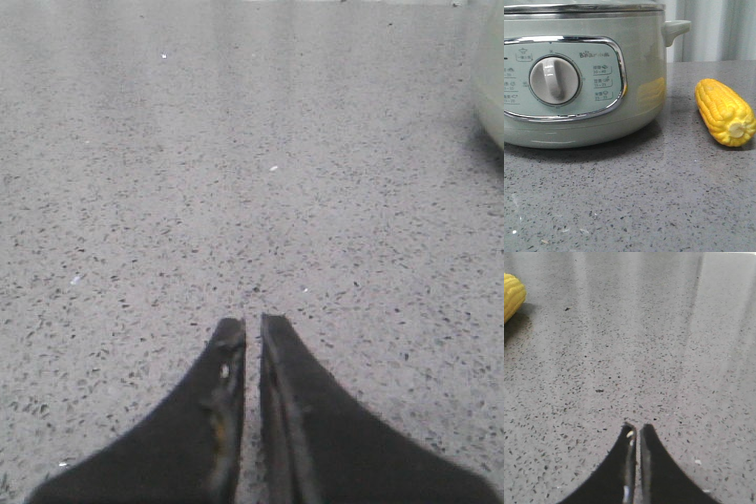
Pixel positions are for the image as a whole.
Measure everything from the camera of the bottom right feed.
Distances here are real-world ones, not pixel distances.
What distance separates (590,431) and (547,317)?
0.580ft

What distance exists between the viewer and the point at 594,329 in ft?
0.919

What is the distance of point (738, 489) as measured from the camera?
0.467ft

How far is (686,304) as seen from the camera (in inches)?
13.59

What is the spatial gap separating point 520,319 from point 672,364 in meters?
0.179

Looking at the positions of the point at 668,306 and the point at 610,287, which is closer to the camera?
the point at 668,306

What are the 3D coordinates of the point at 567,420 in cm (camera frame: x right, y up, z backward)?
(-4.2, -2.9, -17.7)

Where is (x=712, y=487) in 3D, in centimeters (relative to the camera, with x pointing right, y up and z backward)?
(4.6, -6.1, -14.3)

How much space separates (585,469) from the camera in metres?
0.149

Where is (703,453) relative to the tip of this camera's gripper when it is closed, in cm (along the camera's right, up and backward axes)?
(4.1, -1.8, -4.2)

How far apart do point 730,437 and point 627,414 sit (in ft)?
0.234

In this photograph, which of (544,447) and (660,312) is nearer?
(544,447)

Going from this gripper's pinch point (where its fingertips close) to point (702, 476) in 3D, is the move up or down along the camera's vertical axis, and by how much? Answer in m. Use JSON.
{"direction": "down", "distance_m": 0.027}

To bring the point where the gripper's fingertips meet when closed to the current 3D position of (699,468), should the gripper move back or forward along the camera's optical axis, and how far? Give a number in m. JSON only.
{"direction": "forward", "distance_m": 0.034}

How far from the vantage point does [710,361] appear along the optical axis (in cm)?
24.0

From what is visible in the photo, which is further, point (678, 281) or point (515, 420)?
point (678, 281)

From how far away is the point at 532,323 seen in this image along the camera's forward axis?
0.285 metres

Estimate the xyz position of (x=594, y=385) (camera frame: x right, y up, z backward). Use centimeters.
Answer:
(-2.8, -0.6, -20.7)

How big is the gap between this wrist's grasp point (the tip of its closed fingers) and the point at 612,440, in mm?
51

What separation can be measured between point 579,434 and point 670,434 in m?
0.060

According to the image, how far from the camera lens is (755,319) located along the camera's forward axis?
315mm

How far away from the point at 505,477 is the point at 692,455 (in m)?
0.107

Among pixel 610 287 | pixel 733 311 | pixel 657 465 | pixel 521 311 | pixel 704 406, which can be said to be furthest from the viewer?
pixel 610 287

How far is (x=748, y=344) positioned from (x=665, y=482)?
23.6 cm

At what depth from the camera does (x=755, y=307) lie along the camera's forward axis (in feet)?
1.137

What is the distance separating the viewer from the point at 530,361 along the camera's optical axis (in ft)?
0.750

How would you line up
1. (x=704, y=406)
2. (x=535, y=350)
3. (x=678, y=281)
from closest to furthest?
(x=704, y=406)
(x=535, y=350)
(x=678, y=281)
